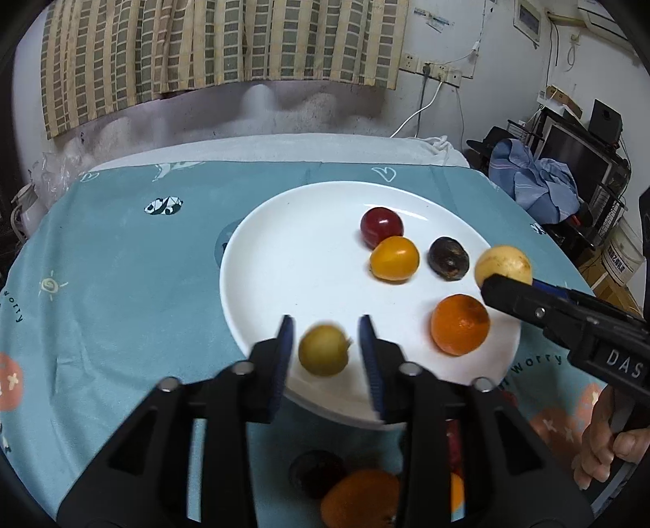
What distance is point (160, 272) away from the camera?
0.20 m

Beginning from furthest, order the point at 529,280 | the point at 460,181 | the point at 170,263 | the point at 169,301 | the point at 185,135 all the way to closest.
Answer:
the point at 185,135
the point at 460,181
the point at 170,263
the point at 169,301
the point at 529,280

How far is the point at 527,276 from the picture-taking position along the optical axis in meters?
0.11

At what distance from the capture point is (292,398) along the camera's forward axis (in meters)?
0.11

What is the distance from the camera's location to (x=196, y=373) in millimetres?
143

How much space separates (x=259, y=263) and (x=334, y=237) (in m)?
0.08

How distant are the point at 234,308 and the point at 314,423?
3.53 inches

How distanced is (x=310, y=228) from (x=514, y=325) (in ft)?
0.69

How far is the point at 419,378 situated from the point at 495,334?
14.6 centimetres

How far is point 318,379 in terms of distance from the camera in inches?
5.51

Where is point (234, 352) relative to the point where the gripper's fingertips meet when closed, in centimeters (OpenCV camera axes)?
(-6.3, 3.2, 2.8)

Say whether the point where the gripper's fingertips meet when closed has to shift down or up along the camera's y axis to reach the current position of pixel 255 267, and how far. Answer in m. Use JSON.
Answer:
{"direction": "up", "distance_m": 0.026}

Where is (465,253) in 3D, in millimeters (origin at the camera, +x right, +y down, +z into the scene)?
(140, -4, 221)

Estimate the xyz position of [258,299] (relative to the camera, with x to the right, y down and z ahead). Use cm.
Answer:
(-4.9, 3.1, 18.2)

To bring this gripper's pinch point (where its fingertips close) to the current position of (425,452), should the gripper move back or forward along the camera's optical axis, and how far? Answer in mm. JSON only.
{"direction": "back", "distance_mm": 88}

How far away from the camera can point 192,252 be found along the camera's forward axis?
221 millimetres

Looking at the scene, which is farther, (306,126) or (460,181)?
(306,126)

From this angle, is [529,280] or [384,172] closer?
[529,280]

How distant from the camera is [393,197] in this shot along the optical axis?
28.1 centimetres

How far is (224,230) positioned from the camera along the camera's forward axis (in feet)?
0.81

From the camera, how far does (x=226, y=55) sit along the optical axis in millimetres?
535

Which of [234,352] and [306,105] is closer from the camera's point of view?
[234,352]

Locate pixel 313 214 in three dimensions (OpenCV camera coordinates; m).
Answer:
(-0.012, -0.045, 0.258)

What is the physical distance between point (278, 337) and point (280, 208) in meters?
0.17

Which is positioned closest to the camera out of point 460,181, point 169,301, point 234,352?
point 234,352

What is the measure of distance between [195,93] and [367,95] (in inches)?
26.28

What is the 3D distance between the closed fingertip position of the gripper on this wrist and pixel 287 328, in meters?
0.03
